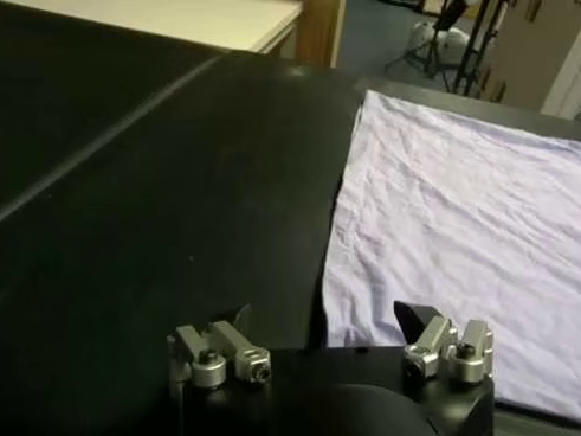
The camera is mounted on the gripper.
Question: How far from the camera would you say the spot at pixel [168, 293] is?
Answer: Maybe 24.8 cm.

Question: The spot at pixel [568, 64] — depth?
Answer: I'd say 110.1 cm.

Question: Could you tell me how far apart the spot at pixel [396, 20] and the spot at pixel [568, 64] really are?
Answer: Just about 412.0 cm.

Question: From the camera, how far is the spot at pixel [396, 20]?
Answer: About 469.3 cm from the camera.

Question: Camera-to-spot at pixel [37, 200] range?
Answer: The depth is 30.4 cm.

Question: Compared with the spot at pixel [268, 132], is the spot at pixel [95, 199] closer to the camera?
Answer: yes

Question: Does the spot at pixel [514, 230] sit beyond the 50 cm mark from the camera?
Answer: no

